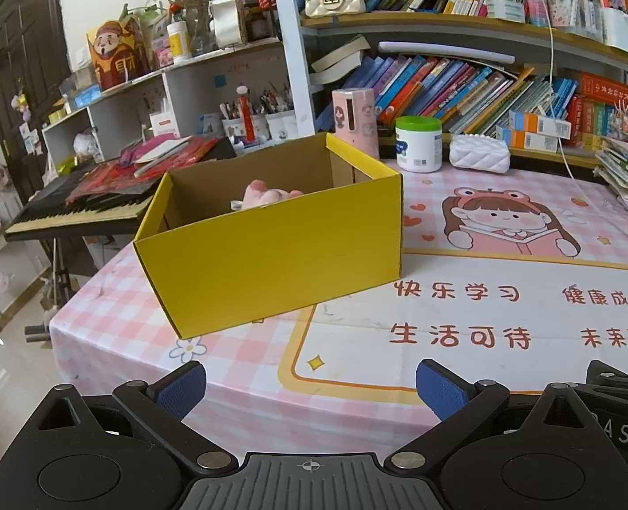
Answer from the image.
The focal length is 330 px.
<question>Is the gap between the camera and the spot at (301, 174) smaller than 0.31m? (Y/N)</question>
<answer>N</answer>
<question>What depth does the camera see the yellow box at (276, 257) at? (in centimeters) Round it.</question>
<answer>That's 29cm.</answer>
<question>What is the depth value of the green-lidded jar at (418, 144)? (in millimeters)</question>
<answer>I'd say 565mm.</answer>
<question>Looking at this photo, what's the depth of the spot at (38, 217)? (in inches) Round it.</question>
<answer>31in from the camera.</answer>
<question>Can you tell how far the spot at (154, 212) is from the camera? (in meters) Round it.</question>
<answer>Looks like 0.31m.</answer>
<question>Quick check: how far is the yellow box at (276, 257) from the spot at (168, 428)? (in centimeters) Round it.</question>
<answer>Close to 22cm.</answer>
